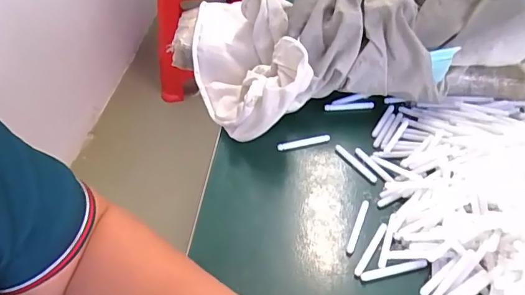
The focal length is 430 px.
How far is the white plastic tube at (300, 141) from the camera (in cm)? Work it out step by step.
Edge pixels: (277, 148), (330, 137)
Physical span ≈ 5.9 cm
Span in the image = √((330 - 277)² + (148 - 137)²) = 54 px
Distance from the camera = focal length · physical span / span in the image = 430 · 5.9 / 54 = 47.0 cm
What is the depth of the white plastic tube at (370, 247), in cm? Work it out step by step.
Edge pixels: (385, 223), (356, 276)
Physical span ≈ 5.3 cm
Span in the image = √((385 - 356)² + (276 - 223)²) = 60 px
Distance from the camera = focal length · physical span / span in the image = 430 · 5.3 / 60 = 38.0 cm
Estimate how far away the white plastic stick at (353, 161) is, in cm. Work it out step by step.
Edge pixels: (335, 145), (376, 182)
Physical span ≈ 5.8 cm
Span in the image = √((376 - 335)² + (182 - 145)²) = 55 px
Distance from the camera = focal length · physical span / span in the image = 430 · 5.8 / 55 = 45.3 cm
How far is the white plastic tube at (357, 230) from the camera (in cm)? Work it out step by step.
Edge pixels: (367, 200), (348, 254)
Physical span ≈ 5.3 cm
Span in the image = √((367 - 348)² + (254 - 200)²) = 57 px
Distance from the camera = focal length · physical span / span in the image = 430 · 5.3 / 57 = 40.0 cm
